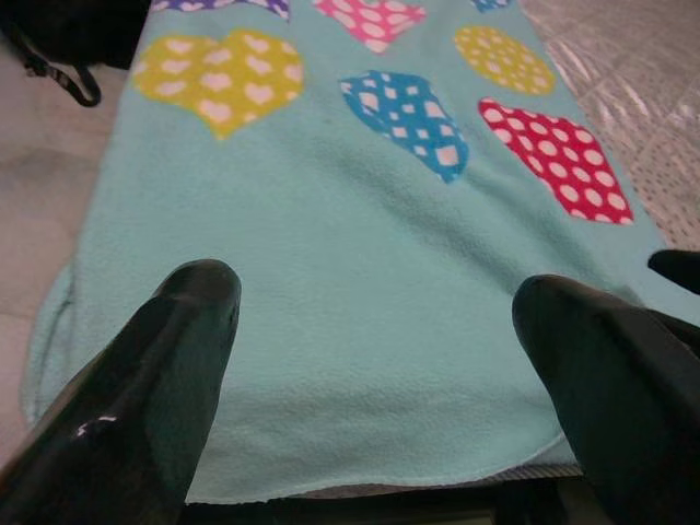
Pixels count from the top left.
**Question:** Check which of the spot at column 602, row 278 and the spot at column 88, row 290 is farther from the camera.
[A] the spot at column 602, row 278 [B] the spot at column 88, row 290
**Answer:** [A]

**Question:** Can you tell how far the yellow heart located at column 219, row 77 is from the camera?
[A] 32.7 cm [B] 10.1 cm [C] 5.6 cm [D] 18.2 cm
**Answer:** [A]

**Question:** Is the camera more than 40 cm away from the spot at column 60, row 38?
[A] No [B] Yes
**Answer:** [B]

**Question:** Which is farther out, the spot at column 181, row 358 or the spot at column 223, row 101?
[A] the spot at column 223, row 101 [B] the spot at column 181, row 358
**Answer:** [A]

